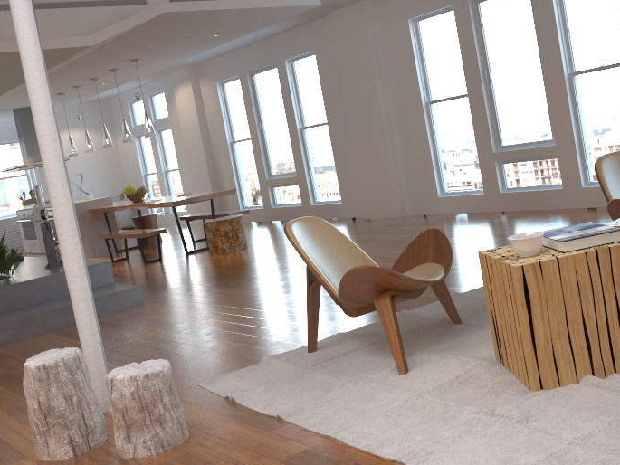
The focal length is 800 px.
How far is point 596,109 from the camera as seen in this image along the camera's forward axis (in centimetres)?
754

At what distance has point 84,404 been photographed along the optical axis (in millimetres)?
3560

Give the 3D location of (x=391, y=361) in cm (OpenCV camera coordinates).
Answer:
(40, 63, 395)

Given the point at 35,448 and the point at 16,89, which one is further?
the point at 16,89

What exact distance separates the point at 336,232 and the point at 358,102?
5.93 m

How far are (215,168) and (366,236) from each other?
559 cm

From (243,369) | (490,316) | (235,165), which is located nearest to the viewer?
(490,316)

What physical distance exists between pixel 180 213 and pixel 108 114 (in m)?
3.08

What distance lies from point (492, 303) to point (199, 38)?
672 cm

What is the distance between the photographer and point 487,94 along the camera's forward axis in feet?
28.1

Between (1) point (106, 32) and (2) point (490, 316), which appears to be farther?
(1) point (106, 32)

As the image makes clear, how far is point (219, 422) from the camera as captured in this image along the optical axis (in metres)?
3.57

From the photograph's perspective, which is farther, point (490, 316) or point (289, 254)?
point (289, 254)

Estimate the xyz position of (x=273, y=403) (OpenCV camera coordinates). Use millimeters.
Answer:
(-159, 767, 3669)

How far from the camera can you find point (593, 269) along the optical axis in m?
3.10

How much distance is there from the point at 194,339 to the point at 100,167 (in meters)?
12.1

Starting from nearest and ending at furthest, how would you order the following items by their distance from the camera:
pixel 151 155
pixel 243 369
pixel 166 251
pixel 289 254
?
pixel 243 369, pixel 289 254, pixel 166 251, pixel 151 155

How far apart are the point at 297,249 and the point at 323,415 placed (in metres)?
0.97

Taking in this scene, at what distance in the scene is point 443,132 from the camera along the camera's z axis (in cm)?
928

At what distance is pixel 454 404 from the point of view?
3.16 metres

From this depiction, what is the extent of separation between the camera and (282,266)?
773cm

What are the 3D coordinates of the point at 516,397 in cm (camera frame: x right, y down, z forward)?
(81, 65, 314)

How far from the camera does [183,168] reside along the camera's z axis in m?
14.7
